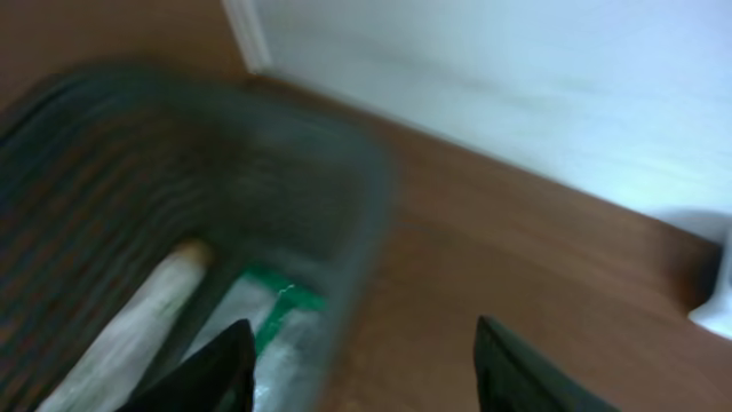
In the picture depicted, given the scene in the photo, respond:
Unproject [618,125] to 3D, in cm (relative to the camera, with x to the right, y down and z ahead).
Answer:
(32.7, -10.6, 47.9)

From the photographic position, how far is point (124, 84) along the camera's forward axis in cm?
30.0

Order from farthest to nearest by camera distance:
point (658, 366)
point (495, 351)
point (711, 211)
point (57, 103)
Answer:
1. point (711, 211)
2. point (658, 366)
3. point (57, 103)
4. point (495, 351)

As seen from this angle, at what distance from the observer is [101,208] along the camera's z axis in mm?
357

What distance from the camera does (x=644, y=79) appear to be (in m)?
0.422

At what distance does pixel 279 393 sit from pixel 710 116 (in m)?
0.576

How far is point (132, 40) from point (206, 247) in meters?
0.280

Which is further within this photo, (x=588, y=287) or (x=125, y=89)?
(x=588, y=287)

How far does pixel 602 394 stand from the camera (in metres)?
0.439

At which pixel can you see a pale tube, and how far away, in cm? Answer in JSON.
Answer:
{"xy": [127, 333], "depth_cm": 40.4}

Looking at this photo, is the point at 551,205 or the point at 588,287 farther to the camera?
the point at 551,205

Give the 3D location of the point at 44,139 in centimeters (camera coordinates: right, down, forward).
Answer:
(-25.3, -5.3, 28.7)

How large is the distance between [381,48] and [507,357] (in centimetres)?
56.2

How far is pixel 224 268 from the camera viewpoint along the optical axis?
0.484 m

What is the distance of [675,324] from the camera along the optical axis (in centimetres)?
47.9

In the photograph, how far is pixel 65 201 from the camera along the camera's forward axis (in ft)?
1.063

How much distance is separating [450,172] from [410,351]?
286 millimetres

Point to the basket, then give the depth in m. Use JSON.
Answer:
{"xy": [344, 150], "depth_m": 0.269}

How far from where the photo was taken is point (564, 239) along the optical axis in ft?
1.775
